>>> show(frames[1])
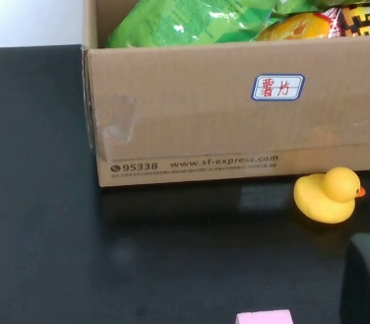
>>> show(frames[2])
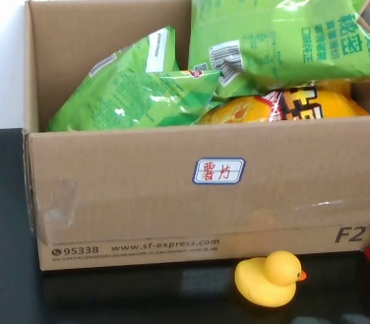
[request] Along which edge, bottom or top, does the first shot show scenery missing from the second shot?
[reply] Bottom.
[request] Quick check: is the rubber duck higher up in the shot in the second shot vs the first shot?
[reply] No.
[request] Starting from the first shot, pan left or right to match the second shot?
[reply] Right.
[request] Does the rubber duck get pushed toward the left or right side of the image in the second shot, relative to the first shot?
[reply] Left.
